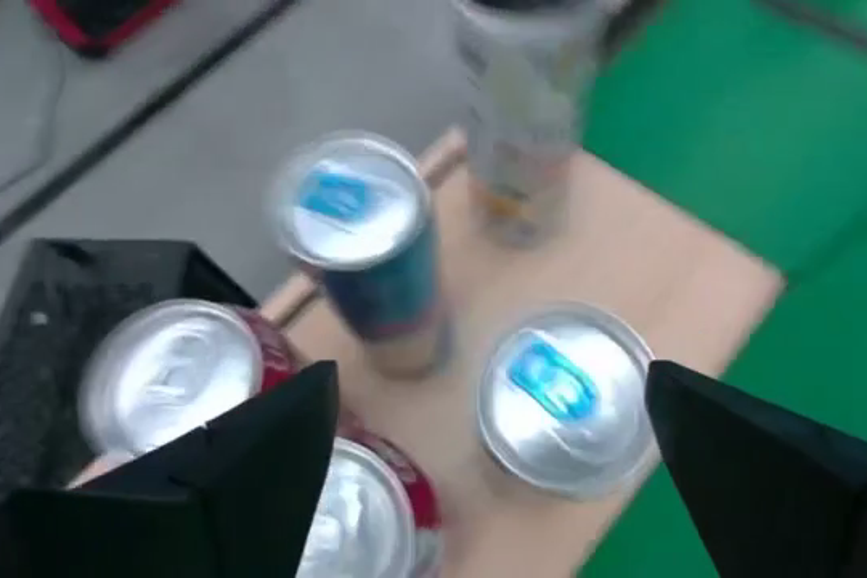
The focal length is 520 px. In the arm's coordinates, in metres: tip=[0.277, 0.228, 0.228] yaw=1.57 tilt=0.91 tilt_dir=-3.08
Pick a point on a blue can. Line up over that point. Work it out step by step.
Blue can: pixel (565, 403)
Going straight down, the gripper lands at: (494, 433)
Gap right in the picture ~ 0.019 m
Gap up in the picture ~ 0.007 m
Picture right, in the arm's axes = (cos(yaw), sin(yaw)) = (cos(1.57), sin(1.57)) = (0.001, 1.000)
Picture up, in the arm's axes = (-sin(yaw), cos(yaw)) = (-1.000, 0.001)
Move = gap right * picture right + gap up * picture up = 0.019 * (0.001, 1.000) + 0.007 * (-1.000, 0.001) = (-0.007, 0.019) m
New position = tip + move = (0.277, 0.228) + (-0.007, 0.019) = (0.270, 0.247) m
Distance to move = sqrt((-0.007)**2 + 0.019**2) = 0.02025 m
Lined up before moving (within 0.02 m)? 0.02025 >= 0.02, so no
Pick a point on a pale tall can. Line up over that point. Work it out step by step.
Pale tall can: pixel (521, 113)
Going straight down, the gripper lands at: (494, 433)
Gap right in the picture ~ 0.016 m
Gap up in the picture ~ 0.128 m
Picture right, in the arm's axes = (cos(yaw), sin(yaw)) = (cos(1.57), sin(1.57)) = (0.001, 1.000)
Picture up, in the arm's axes = (-sin(yaw), cos(yaw)) = (-1.000, 0.001)
Move = gap right * picture right + gap up * picture up = 0.016 * (0.001, 1.000) + 0.128 * (-1.000, 0.001) = (-0.128, 0.016) m
New position = tip + move = (0.277, 0.228) + (-0.128, 0.016) = (0.149, 0.244) m
Distance to move = sqrt((-0.128)**2 + 0.016**2) = 0.129 m
Lined up before moving (within 0.02 m)? 0.129 >= 0.02, so no
